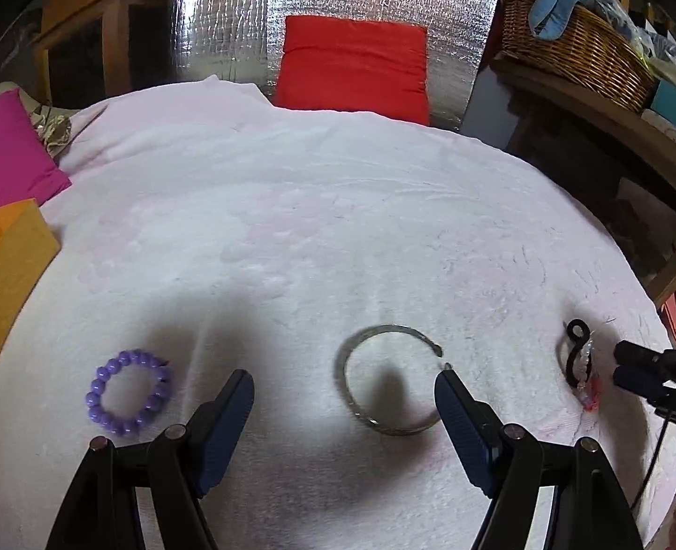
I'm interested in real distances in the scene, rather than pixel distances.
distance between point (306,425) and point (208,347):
2.7 inches
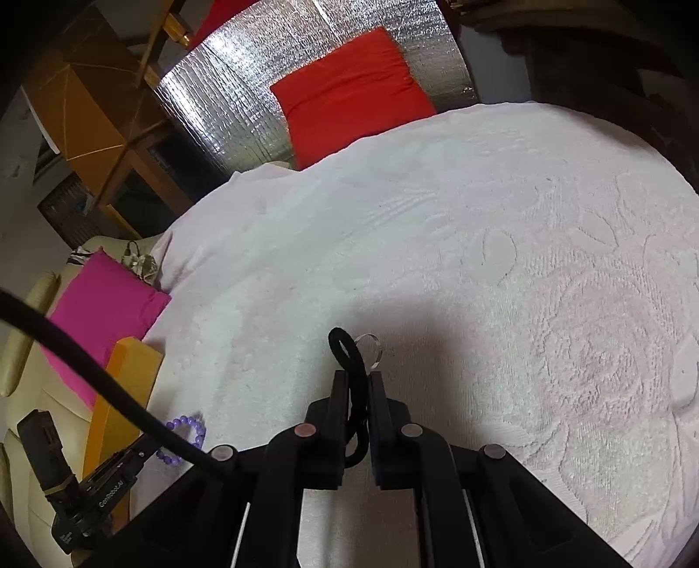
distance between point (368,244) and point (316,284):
2.5 inches
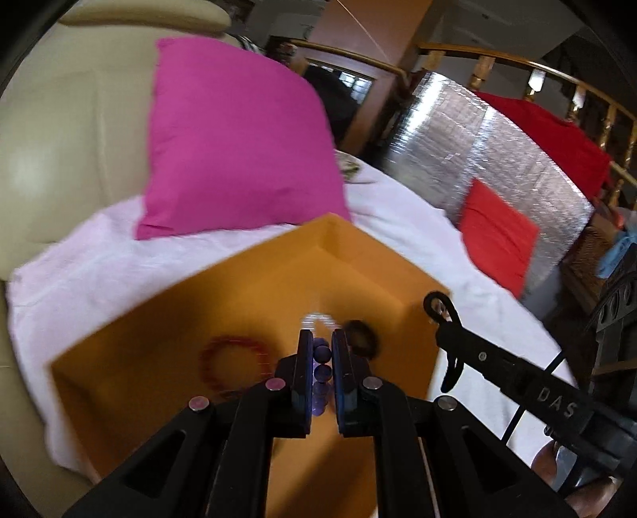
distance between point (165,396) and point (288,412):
5.3 inches
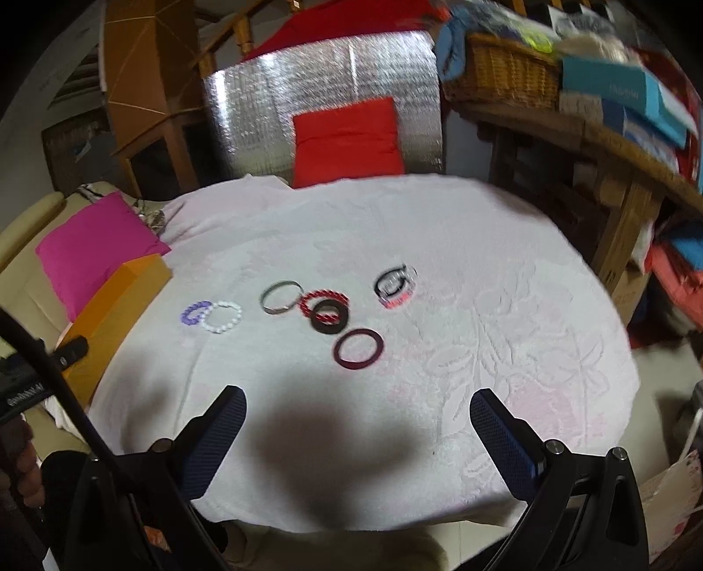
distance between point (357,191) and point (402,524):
27.7 inches
